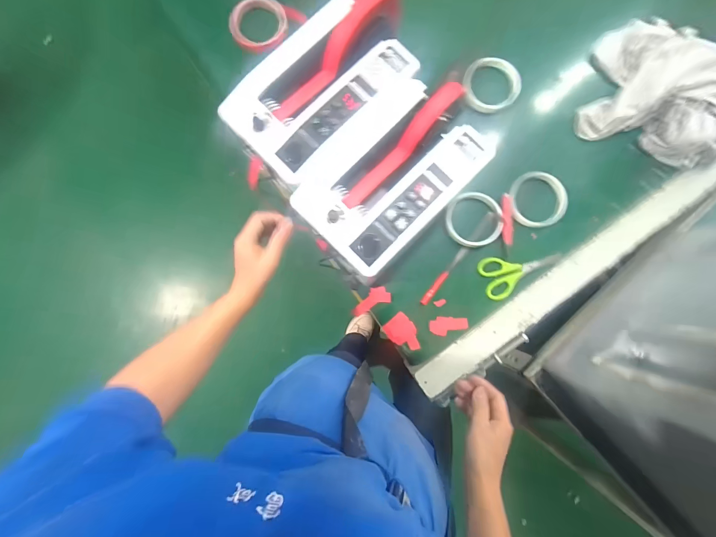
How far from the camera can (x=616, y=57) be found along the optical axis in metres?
0.51

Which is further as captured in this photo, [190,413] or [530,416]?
[530,416]

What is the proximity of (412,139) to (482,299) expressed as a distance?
0.887 feet

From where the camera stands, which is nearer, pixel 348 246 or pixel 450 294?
pixel 348 246

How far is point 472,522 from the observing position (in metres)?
0.35

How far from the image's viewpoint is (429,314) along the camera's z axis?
49.1 cm

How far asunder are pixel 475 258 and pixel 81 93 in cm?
186.8

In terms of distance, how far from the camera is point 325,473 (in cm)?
22.7

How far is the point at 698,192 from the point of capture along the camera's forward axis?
497 mm

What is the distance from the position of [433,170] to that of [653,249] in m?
0.42

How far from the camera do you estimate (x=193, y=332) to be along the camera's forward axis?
35.3 cm

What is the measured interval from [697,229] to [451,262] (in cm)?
37.9

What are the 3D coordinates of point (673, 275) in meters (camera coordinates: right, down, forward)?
(0.428, 0.010, 0.430)

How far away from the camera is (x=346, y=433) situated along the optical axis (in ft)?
1.17

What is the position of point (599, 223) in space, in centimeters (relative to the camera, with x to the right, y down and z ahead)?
(38.5, -7.2, 50.4)

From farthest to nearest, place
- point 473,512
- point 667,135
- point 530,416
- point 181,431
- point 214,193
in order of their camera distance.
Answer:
point 214,193
point 530,416
point 181,431
point 667,135
point 473,512

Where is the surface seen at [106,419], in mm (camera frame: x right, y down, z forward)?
(-214, 129, 269)

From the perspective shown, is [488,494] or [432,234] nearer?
[488,494]

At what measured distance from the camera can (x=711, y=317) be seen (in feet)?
1.15

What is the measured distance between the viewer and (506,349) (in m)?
0.50

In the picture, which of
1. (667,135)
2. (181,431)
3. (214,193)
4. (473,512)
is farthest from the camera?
(214,193)

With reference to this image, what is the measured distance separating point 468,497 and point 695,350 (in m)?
0.29

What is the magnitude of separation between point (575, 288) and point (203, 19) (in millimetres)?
941
